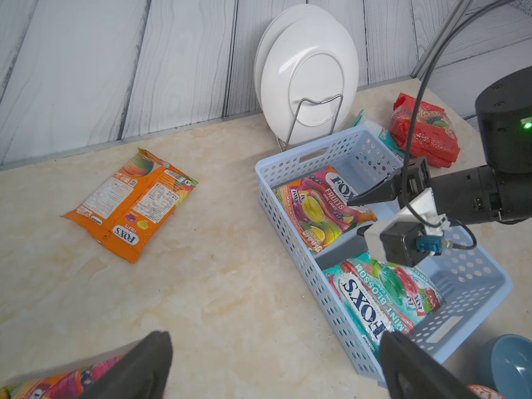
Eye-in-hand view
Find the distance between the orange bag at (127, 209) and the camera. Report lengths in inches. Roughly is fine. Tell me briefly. Close to 14 inches.
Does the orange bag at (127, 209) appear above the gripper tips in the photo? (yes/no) Yes.
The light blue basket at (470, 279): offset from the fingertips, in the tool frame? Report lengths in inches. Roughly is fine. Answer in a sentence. Move the gripper 13 inches to the right, 7 inches down and 8 inches forward.
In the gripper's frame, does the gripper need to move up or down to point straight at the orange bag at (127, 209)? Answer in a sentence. To aim directly at the orange bag at (127, 209), the end effector must shift, in its own frame, down.
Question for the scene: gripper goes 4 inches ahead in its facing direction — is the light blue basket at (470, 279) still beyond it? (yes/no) yes
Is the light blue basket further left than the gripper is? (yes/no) no
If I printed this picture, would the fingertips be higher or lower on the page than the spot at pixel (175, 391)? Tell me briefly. In the picture, the fingertips appear higher than the spot at pixel (175, 391).
